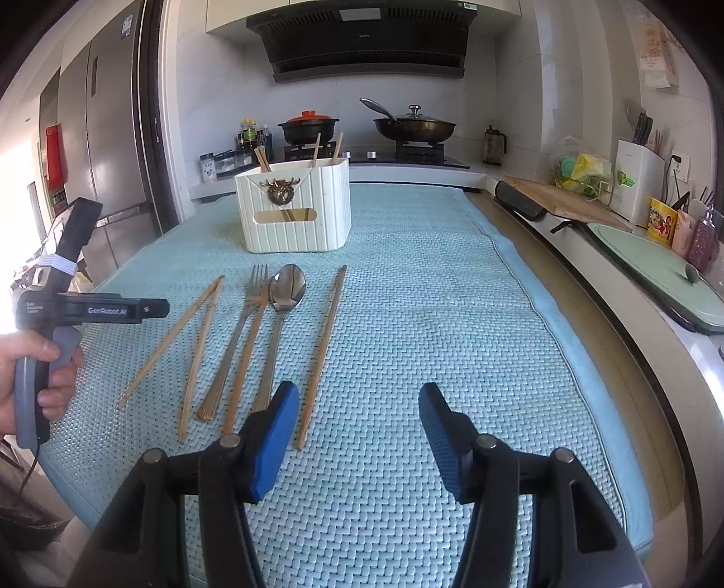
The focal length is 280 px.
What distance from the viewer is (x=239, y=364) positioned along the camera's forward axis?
225 mm

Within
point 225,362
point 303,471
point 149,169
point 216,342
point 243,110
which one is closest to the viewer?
point 303,471

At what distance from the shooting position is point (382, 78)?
0.97m

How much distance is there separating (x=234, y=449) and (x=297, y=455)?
0.351ft

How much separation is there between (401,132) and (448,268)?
76.2 centimetres

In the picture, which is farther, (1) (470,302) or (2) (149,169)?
(2) (149,169)

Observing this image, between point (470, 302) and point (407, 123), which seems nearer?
point (470, 302)

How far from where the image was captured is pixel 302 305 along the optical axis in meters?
0.30

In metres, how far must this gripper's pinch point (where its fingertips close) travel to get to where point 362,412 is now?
0.07

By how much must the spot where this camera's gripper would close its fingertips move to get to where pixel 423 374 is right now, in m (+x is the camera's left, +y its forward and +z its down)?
(-0.051, 0.082, 0.012)

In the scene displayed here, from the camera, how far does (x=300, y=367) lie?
8.80 inches

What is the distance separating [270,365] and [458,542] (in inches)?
7.56

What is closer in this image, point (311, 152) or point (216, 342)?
point (216, 342)

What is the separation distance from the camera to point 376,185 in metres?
0.74

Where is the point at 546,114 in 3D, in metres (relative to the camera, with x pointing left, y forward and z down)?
(-0.639, 0.590, -0.672)

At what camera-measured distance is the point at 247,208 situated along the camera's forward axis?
14.35 inches

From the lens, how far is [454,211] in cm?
56.6

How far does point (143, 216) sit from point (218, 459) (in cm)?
122.5

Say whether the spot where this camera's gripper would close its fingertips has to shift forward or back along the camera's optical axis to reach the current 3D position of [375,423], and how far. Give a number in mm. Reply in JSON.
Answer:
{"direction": "forward", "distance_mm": 50}

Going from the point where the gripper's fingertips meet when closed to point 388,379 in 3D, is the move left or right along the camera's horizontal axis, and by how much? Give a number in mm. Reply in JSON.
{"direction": "right", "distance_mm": 23}

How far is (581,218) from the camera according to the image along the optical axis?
1.148 ft

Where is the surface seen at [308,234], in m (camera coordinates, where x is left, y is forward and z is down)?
(0.069, 0.383, -0.111)

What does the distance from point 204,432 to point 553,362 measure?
0.30 meters

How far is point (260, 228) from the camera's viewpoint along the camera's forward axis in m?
0.38

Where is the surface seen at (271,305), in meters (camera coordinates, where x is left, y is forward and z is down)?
(0.095, 0.296, -0.008)

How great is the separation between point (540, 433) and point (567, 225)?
34.8 centimetres

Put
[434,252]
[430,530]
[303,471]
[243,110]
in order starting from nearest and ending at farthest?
[430,530] → [303,471] → [434,252] → [243,110]
